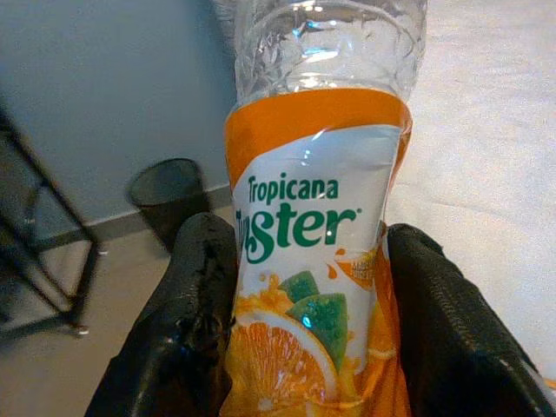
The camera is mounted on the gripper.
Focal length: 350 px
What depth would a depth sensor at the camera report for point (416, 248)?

Roughly 76 mm

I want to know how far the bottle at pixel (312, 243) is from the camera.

Roughly 65 mm

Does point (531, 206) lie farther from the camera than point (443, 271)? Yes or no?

Yes

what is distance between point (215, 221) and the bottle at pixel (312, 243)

Roughly 28 mm

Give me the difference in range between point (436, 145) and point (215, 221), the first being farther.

Roughly 312 mm

